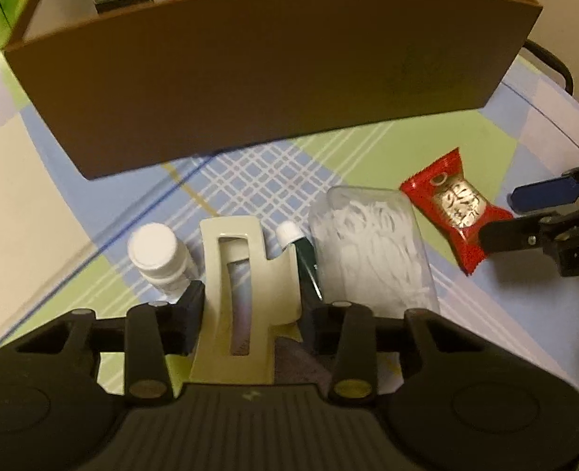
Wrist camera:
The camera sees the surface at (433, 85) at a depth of 8.8 inches.
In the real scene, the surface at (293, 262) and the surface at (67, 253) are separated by 5.7 inches, point to point.
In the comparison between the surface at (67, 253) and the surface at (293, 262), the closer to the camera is the surface at (293, 262).
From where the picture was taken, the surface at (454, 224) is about 7.8 inches away.
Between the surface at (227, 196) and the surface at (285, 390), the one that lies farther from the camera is the surface at (227, 196).
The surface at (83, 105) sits 5.9 inches from the camera.
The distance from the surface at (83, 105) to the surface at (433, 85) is 9.0 inches.
